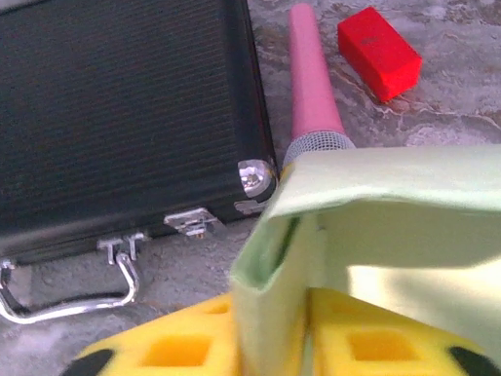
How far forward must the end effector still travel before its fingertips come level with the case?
170 millimeters along the approach axis.
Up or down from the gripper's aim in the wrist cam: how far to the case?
Approximately 6 millimeters up.
